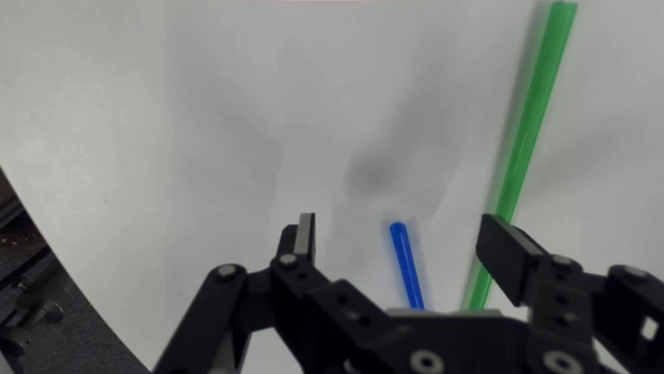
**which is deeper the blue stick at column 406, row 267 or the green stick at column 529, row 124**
The blue stick lies farther out.

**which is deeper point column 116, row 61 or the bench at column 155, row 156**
The bench at column 155, row 156 lies farther out.

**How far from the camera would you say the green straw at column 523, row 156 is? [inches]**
The camera is 6.3 inches from the green straw at column 523, row 156.

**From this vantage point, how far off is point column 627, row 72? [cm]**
Looks like 14.2 centimetres.

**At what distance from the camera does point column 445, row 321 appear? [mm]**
Maybe 85 millimetres.

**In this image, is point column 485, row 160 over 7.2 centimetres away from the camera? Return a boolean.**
true

